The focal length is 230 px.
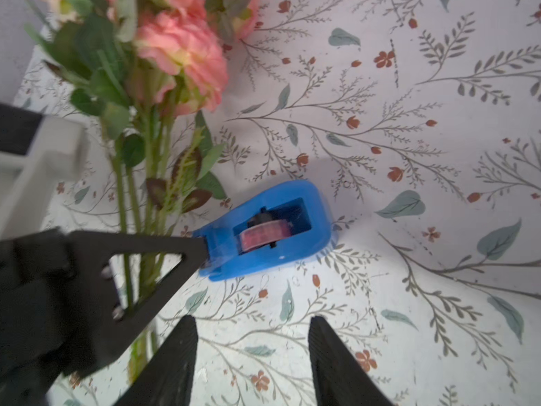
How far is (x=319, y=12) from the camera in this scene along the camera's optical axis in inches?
9.64

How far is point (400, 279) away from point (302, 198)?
3.86 inches

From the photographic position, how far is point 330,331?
0.085 metres

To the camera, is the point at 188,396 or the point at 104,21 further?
the point at 104,21

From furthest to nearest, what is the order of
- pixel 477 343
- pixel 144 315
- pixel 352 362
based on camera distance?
pixel 477 343
pixel 144 315
pixel 352 362

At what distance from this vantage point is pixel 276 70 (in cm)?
24.8

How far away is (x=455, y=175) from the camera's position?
18.9 cm

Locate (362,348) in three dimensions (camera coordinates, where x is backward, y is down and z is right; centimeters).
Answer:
(-18.8, 10.5, 7.0)

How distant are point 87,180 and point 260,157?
25.8 cm

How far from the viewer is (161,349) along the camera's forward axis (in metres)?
0.072

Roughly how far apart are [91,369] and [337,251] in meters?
0.175

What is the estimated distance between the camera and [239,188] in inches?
9.41

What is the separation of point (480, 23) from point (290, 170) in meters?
0.189

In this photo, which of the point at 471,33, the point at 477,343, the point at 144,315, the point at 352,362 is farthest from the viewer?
the point at 471,33

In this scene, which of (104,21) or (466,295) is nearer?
(104,21)

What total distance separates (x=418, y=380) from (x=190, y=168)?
0.717ft

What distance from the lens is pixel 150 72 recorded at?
15.5 centimetres

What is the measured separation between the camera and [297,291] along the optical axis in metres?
0.207

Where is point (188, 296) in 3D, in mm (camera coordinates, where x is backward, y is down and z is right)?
(-236, 90, -86)

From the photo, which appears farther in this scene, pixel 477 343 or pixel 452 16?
pixel 452 16

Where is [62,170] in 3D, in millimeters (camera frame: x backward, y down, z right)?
(-131, -19, -128)

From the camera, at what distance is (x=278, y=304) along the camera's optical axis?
21.0cm

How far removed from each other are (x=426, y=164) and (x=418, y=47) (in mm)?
101
